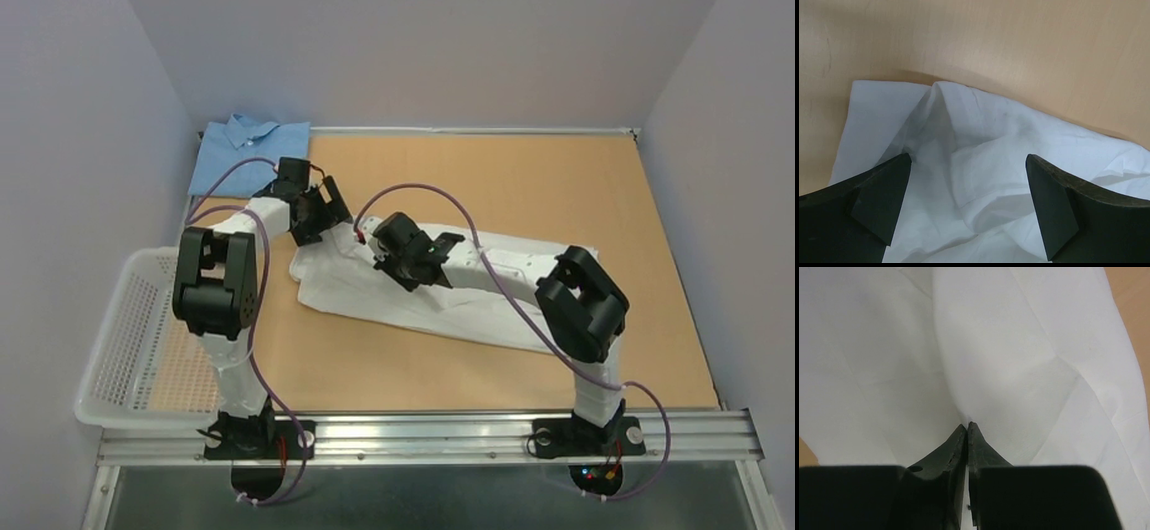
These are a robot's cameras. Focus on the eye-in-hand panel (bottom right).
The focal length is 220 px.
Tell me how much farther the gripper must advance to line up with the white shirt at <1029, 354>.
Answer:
Around 5 centimetres forward.
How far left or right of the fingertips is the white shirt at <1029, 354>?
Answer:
Estimate: 5 centimetres to the right.
